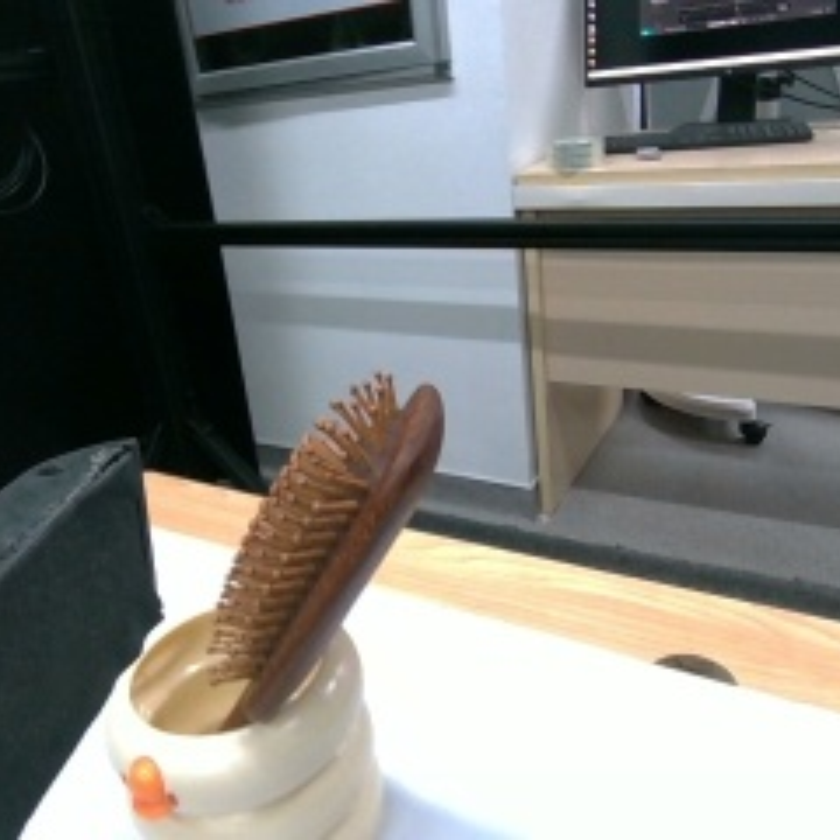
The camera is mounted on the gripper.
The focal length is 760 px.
How far back from the lens is the wooden hairbrush @ (337,505), in cm? Tell me briefly. Answer: 23.3 centimeters or so.
What's the distance from my viewpoint to the small orange knob @ (152,799), in cm? Tell me briefly. Answer: 26.4 centimeters or so.
how long the wooden hairbrush @ (337,505) in real life
In cm, please. Tell me briefly. Answer: Probably 11.2 centimeters.
